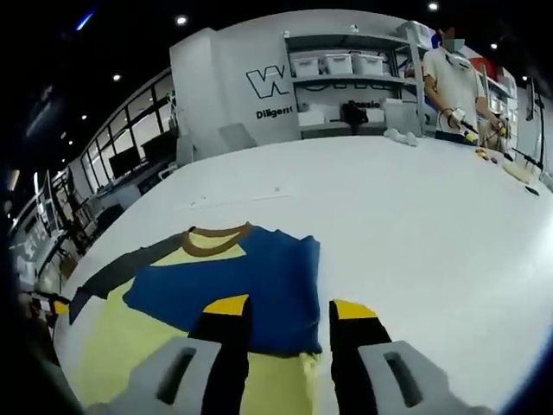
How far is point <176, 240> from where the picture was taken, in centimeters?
About 30.3 centimeters
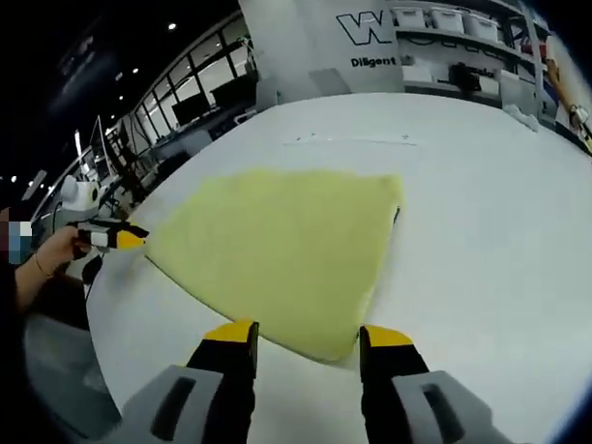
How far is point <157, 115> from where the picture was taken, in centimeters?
About 405.9 centimeters
